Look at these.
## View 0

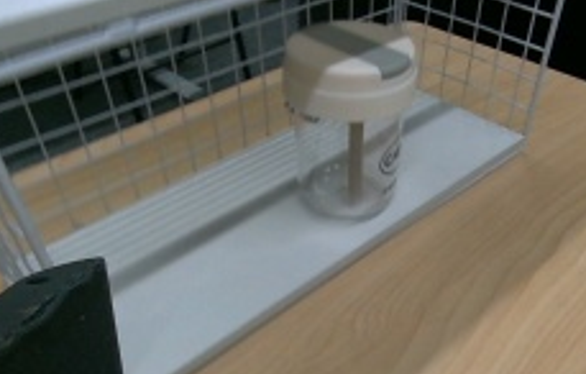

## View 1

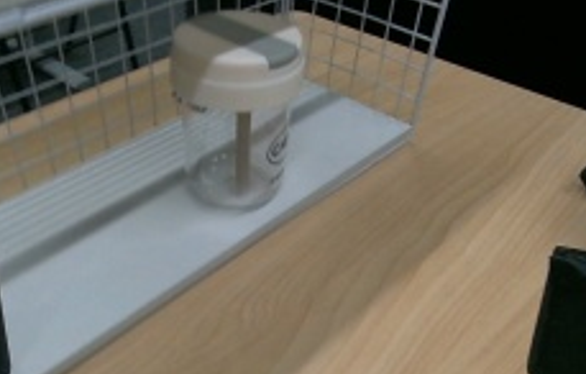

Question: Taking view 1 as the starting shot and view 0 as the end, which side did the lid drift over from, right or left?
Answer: left

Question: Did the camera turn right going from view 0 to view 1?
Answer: yes

